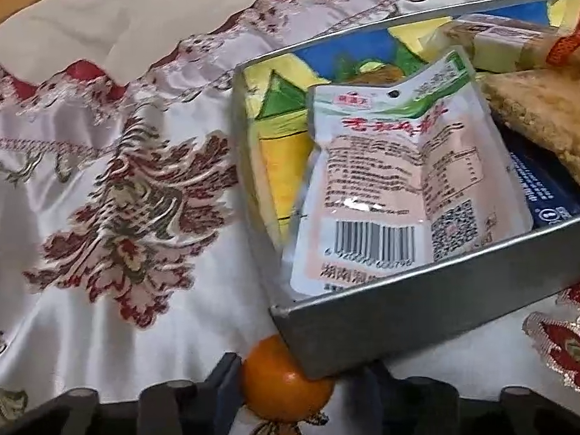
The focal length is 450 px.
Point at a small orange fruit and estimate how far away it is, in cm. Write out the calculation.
Pixel: (276, 389)
Opposite edges: (247, 358), (314, 414)
Apparent size = sqrt((314 - 247)**2 + (414 - 358)**2) = 87 px
True size ~ 2.9 cm
Depth = focal length * true size / apparent size = 450 * 2.9 / 87 = 15.0 cm
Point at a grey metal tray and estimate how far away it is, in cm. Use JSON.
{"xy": [337, 332], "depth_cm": 12.5}
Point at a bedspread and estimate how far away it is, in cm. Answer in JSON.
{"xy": [13, 249], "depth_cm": 23.2}
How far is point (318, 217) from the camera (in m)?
0.172
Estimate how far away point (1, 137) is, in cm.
30.2
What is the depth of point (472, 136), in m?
0.175
